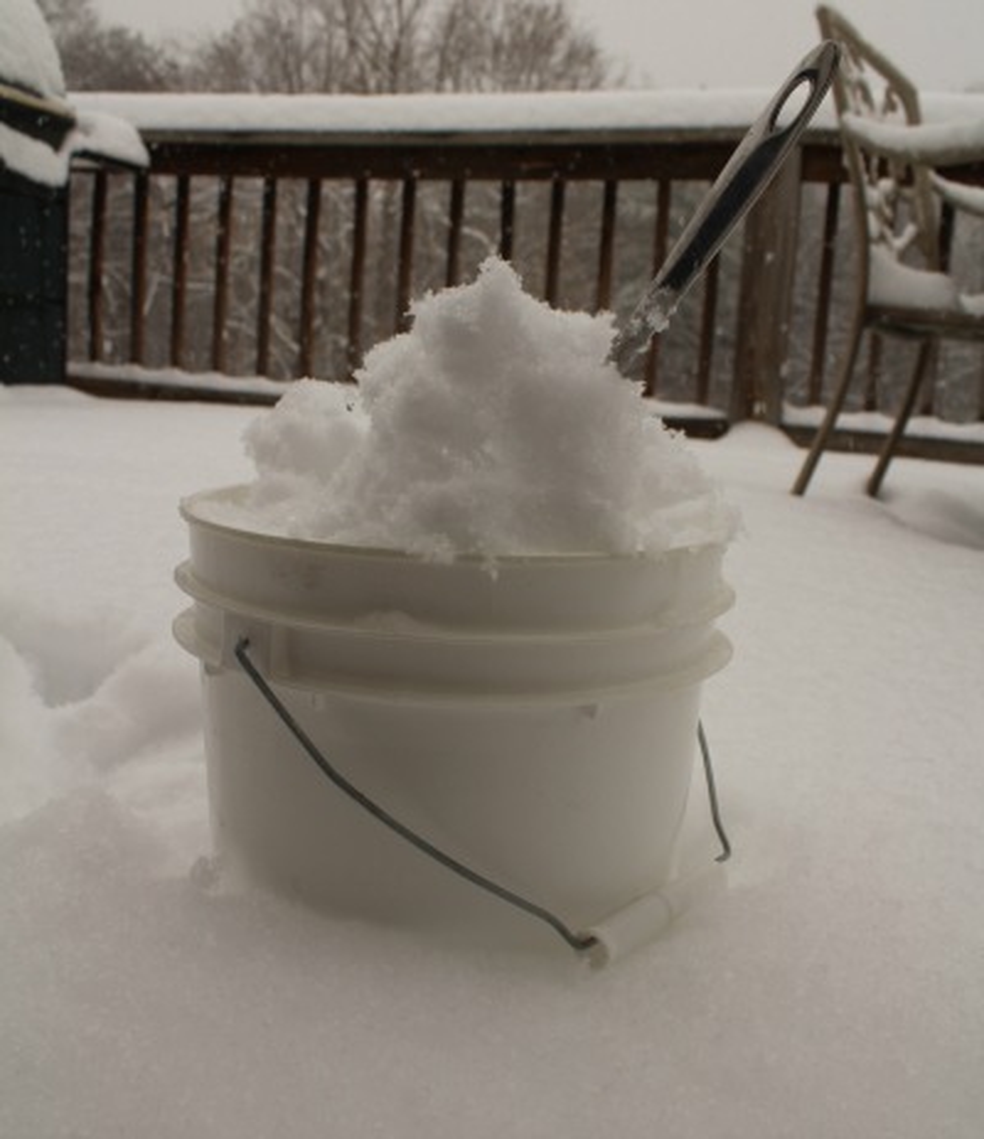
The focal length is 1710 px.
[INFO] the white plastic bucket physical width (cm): 21.8
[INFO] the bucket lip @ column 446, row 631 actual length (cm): 25.4
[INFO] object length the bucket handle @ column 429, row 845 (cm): 23.7
